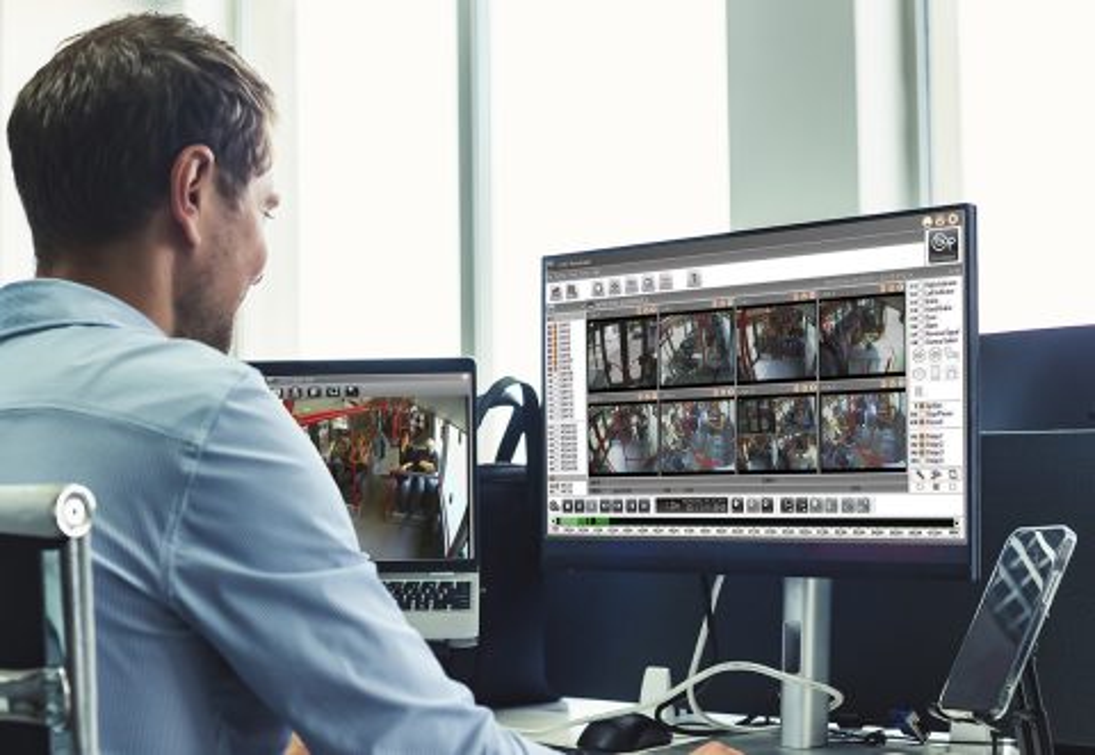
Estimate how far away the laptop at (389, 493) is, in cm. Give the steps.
Opposite edges: (432, 357), (432, 643)
Actual size across the line of sight ≈ 36.0 cm
Size in pixels = 643 - 357 = 286 px
Focal length ≈ 1490 px
Depth = focal length × actual size / size in pixels = 1490 × 36.0 / 286 = 187.6 cm
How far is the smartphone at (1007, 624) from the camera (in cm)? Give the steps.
Opposite edges: (1049, 525), (967, 718)
Actual size across the line of sight ≈ 16.6 cm
Size in pixels = √((1049 - 967)² + (718 - 525)²) = 210 px
Depth = focal length × actual size / size in pixels = 1490 × 16.6 / 210 = 117.8 cm
